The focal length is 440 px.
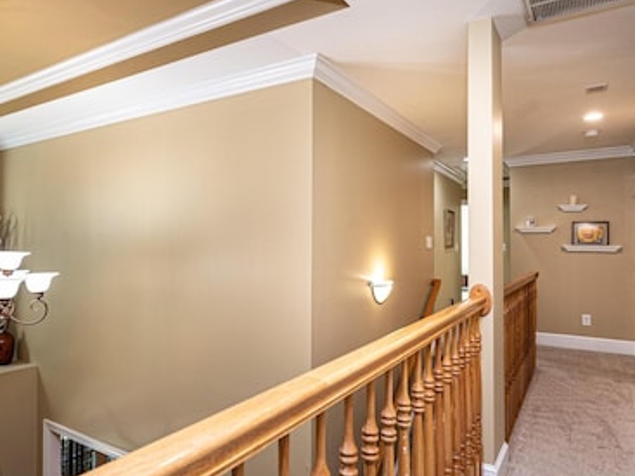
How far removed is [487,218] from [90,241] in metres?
3.23

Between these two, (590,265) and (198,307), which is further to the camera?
(590,265)

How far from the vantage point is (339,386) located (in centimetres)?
94

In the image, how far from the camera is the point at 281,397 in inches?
31.7

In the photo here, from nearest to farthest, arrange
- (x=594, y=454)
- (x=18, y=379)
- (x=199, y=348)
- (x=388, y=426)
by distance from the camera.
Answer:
(x=388, y=426) < (x=594, y=454) < (x=199, y=348) < (x=18, y=379)

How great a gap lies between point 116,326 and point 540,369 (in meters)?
4.03

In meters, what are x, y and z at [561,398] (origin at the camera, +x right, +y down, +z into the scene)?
(1.94, 1.28, 3.60)

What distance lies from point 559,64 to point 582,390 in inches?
105

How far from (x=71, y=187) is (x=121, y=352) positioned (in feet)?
5.12

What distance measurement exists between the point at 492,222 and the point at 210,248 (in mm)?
1842

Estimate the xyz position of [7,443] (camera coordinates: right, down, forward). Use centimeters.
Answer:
(-283, 187, 394)

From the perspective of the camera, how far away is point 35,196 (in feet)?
13.9

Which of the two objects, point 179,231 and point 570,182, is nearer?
point 179,231

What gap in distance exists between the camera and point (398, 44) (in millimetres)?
2570

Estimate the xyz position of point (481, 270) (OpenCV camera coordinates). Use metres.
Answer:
(0.81, 0.16, 2.21)

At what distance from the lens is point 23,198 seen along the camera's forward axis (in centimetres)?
434

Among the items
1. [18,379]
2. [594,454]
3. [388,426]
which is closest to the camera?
[388,426]

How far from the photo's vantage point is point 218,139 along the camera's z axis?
306 cm

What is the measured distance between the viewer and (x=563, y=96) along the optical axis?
3.48 metres

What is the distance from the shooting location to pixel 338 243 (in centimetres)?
295

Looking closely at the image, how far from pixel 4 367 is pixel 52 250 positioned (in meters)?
1.23

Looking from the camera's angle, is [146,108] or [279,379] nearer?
[279,379]

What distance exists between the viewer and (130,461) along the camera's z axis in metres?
0.58
